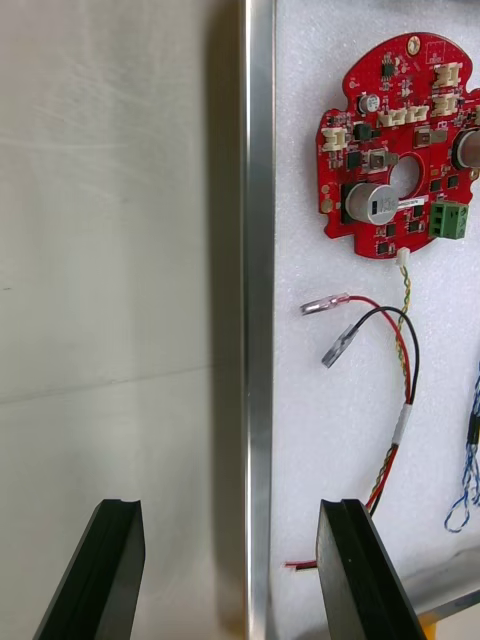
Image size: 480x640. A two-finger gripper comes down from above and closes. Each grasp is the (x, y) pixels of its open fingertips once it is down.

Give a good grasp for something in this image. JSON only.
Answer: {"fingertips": [[367, 247], [371, 157]]}

